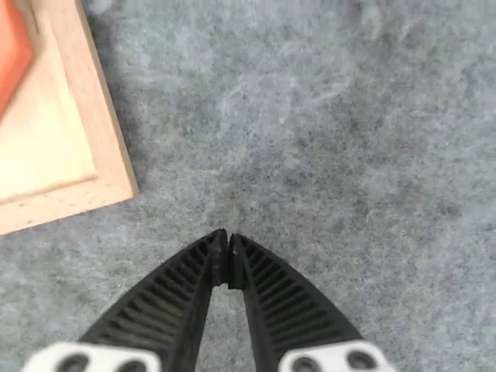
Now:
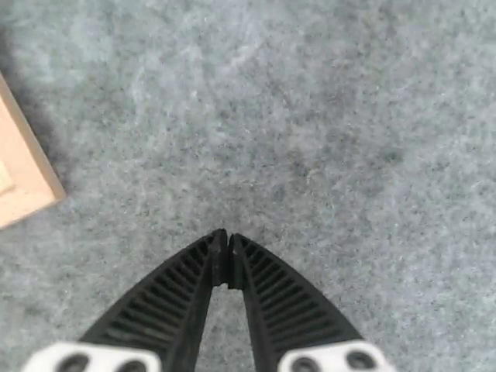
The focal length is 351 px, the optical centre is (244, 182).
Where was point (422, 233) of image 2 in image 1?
[462, 287]
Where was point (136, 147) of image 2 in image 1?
[213, 159]
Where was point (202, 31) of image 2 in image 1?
[296, 60]
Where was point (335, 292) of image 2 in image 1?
[371, 330]
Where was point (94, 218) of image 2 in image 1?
[160, 219]
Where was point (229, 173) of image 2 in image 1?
[295, 199]
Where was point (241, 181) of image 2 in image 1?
[305, 208]
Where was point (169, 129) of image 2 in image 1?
[248, 147]
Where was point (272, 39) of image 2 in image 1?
[362, 80]
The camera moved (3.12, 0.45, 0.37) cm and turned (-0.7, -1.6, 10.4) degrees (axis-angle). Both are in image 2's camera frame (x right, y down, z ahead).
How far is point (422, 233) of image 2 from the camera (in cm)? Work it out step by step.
In image 1: (462, 287)
Lens distortion: small
Corrected for the turn = (462, 287) rotated by (0.7, 1.6, -10.4) degrees = (490, 242)
Shift in x = 490 − 422 = 68 px
Pixels from centre = 490 − 244 = 246 px
Depth = (focal length × move right − pixels from centre × move ahead) ÷ shift = (351 × 3.12 − 246 × 0.37) ÷ 68 = (1095.12 − 91.02) ÷ 68 = 1004.1 ÷ 68 = 14.8 cm
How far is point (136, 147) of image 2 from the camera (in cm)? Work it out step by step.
In image 1: (213, 159)
Lens distortion: small
Corrected for the turn = (213, 159) rotated by (0.7, 1.6, -10.4) degrees = (219, 160)
Shift in x = 219 − 136 = 83 px
Pixels from centre = 219 − 244 = -25 px
Depth = (focal length × move right − pixels from centre × move ahead) ÷ shift = (351 × 3.12 − (-25) × 0.37) ÷ 83 = (1095.12 − (-9.25)) ÷ 83 = 1104.37 ÷ 83 = 13.3 cm
